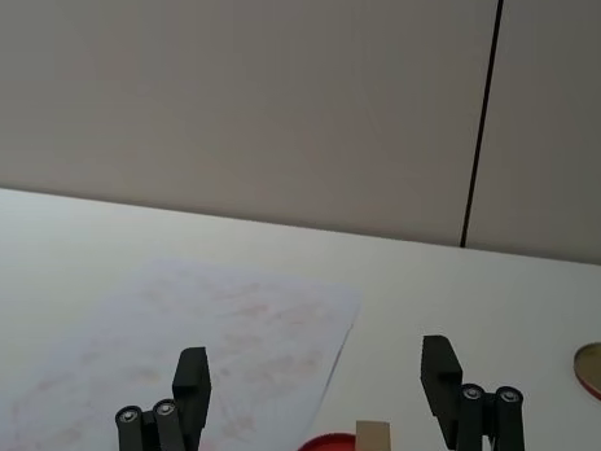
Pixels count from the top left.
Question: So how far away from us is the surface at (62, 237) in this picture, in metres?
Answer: 0.530 metres.

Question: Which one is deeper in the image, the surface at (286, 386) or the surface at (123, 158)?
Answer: The surface at (123, 158).

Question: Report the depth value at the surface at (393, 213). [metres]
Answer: 0.520 metres.

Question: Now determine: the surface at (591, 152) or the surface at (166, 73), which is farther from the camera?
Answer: The surface at (166, 73).

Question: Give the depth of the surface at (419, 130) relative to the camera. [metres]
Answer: 0.474 metres.

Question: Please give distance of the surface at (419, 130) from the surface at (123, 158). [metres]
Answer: 0.328 metres.

